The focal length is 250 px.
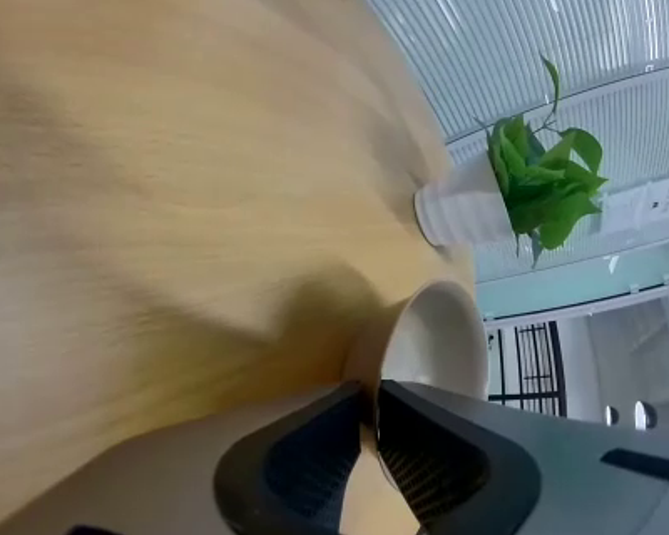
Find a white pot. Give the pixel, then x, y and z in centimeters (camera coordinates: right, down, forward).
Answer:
(464,208), at (13.2, -6.1, 23.4)

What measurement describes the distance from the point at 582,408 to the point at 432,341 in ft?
14.955

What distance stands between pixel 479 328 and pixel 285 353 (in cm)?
11.8

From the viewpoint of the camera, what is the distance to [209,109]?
0.117 metres

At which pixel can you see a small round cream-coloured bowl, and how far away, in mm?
[444,333], 149 mm

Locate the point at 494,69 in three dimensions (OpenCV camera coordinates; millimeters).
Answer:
(447, -576, 521)

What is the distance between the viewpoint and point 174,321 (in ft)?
0.301

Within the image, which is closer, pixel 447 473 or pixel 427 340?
pixel 447 473

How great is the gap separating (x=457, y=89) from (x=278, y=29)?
69.1cm

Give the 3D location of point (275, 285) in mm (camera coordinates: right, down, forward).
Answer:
(-30, 9, 129)

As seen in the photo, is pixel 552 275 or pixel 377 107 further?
pixel 552 275

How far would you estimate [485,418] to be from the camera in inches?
2.47

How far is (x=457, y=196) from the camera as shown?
0.236m

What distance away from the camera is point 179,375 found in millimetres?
88

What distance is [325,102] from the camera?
0.196 meters

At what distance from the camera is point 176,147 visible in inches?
4.03

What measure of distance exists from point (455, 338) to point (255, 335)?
0.120 m

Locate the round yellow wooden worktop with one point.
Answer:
(82, 159)

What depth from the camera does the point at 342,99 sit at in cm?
21.7

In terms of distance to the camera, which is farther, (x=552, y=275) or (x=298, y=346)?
(x=552, y=275)
